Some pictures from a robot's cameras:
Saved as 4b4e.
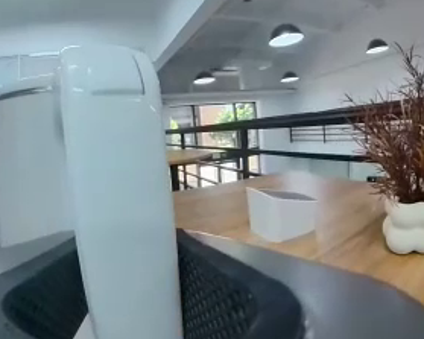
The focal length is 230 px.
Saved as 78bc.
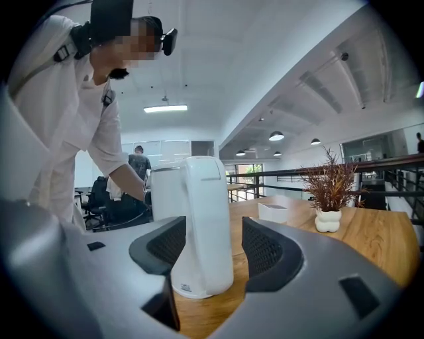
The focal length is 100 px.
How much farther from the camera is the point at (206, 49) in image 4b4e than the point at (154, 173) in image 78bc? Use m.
5.43 meters.
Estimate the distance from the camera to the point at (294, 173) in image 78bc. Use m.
About 0.98 meters.
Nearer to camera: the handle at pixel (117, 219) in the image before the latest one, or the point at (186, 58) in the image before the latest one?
The handle at pixel (117, 219) in the image before the latest one.
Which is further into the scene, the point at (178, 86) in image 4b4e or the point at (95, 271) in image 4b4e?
The point at (178, 86) in image 4b4e.
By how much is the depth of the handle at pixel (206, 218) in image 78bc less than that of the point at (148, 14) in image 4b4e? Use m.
3.17 meters.
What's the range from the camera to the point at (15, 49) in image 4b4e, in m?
About 2.35 meters.
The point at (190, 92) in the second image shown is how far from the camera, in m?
About 2.84 meters.
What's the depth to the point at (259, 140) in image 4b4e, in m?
About 8.04 meters.
